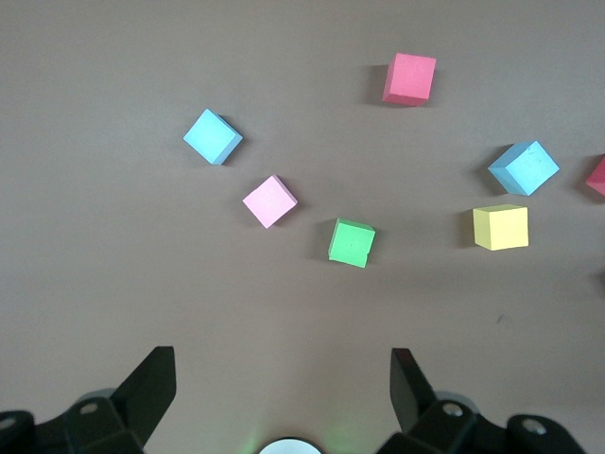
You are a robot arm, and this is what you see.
From the lens, pixel (155,158) is about 62.9 centimeters away.
From the look of it, pixel (44,122) is 62.2 centimeters from the camera.
The depth of pixel (574,195) is 62.8 centimeters.
